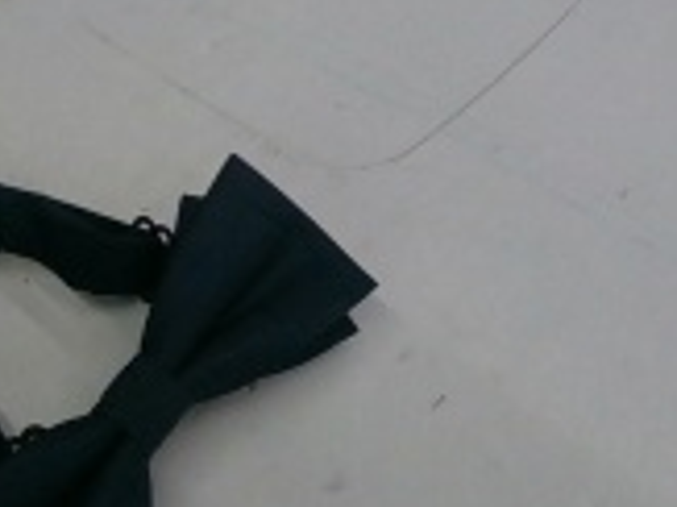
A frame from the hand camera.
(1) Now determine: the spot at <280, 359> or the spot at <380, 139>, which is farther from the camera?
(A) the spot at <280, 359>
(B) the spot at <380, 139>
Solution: B
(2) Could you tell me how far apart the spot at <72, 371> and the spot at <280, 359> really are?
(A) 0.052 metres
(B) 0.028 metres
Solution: A
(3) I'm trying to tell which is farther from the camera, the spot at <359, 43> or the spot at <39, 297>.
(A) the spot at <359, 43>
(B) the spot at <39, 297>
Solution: A
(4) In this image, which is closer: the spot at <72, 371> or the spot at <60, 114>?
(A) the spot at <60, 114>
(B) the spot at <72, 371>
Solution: B
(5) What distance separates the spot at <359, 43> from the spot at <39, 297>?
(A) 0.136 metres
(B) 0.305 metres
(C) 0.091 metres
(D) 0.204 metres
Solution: A
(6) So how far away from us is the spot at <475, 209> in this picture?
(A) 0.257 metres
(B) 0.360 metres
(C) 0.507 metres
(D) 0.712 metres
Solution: A
